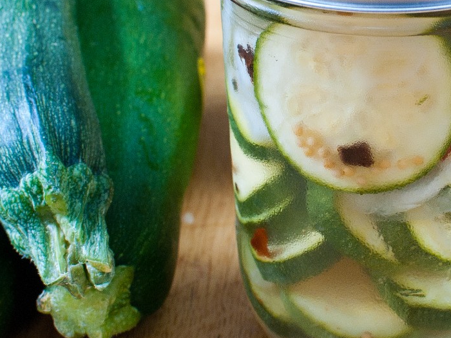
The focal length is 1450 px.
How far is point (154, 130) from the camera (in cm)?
43.8
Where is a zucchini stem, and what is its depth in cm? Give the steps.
Pixel: (62, 224)
Opposite edges: (37, 169), (91, 286)
Size in pixels = sqrt((91 - 37)^2 + (286 - 169)^2) = 129 px
Real size ≈ 3.3 cm
Distance = focal length * real size / size in pixels = 1450 * 3.3 / 129 = 37.1 cm
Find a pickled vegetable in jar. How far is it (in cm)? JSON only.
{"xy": [390, 88], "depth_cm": 33.4}
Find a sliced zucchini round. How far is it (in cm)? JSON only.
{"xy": [359, 105], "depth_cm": 33.7}
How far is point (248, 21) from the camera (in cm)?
35.2
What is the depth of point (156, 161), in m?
0.428
